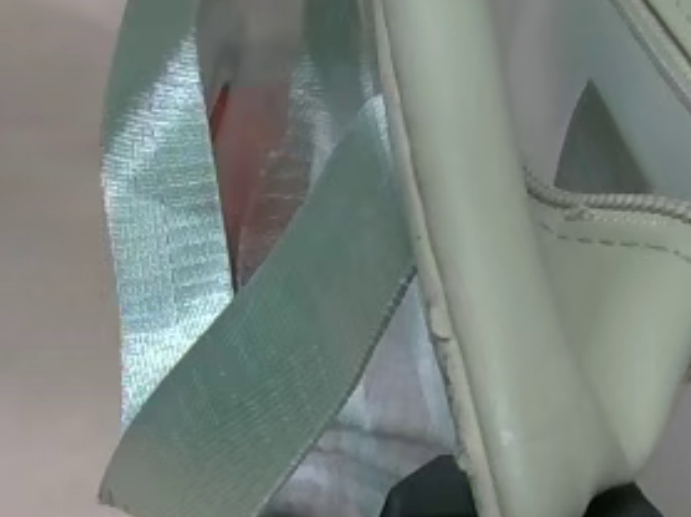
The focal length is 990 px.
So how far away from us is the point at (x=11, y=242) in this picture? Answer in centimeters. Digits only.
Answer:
25.8
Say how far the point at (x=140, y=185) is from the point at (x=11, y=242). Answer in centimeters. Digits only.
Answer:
6.3
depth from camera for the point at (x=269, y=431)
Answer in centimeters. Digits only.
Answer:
13.4
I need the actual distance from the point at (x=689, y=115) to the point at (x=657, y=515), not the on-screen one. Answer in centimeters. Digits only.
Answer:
5.8
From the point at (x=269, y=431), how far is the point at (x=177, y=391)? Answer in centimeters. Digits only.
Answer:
1.6
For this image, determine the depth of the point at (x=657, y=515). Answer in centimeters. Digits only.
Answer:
7.5
